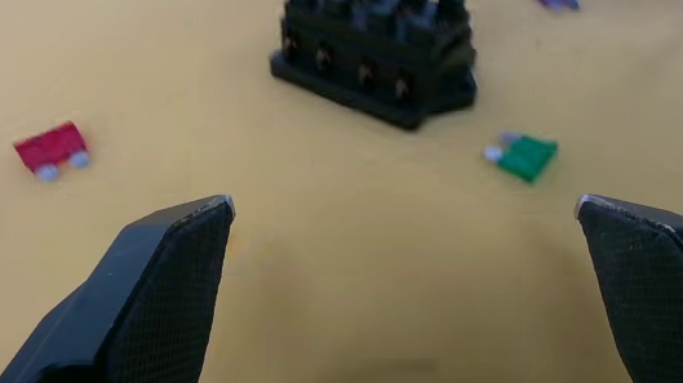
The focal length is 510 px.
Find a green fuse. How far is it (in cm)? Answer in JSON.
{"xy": [527, 156], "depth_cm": 16.8}
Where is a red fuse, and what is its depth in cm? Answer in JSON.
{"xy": [48, 150], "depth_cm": 17.0}
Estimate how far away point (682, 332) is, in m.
0.070
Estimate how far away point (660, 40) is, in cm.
22.7
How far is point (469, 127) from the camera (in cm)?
18.3
